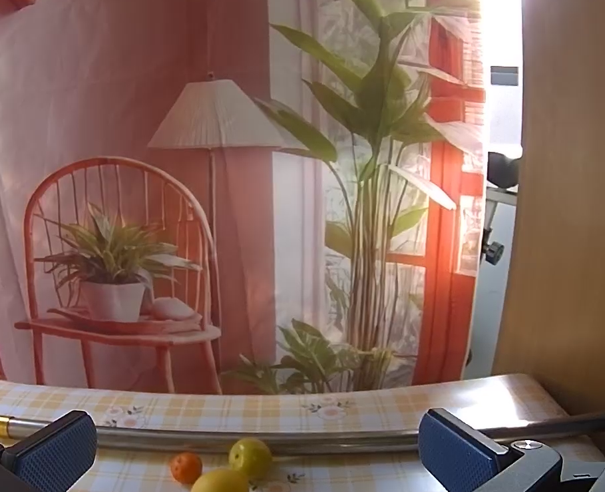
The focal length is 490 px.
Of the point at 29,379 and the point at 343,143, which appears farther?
the point at 29,379

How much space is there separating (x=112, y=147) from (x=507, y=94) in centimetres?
77.0

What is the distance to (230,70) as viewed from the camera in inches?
32.46

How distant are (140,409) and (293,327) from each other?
389mm

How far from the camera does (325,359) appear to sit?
0.967 metres

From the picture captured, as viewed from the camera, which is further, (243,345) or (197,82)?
(243,345)

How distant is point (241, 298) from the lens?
37.36 inches

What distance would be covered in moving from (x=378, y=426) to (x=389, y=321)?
34.5 centimetres

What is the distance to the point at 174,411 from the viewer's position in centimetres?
63.3

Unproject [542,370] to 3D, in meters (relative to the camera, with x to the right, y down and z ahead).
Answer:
(0.394, 0.191, 0.726)

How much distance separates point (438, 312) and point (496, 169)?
36.2 cm

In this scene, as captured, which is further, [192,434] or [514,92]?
[514,92]

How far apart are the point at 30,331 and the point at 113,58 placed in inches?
24.05

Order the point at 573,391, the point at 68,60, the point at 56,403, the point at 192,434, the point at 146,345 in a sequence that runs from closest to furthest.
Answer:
the point at 192,434 < the point at 56,403 < the point at 573,391 < the point at 68,60 < the point at 146,345

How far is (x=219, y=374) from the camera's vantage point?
0.991 meters

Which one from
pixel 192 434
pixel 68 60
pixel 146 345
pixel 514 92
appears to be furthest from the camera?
pixel 146 345

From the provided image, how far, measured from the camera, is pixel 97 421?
59.4 centimetres

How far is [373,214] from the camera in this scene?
2.910 ft

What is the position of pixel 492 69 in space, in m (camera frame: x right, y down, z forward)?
(0.367, -0.343, 0.870)

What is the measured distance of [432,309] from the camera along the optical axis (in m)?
0.923

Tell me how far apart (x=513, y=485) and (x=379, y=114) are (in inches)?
32.30

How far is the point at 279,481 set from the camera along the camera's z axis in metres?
0.505

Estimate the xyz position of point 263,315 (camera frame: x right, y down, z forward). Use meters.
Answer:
(-0.076, 0.135, 0.957)
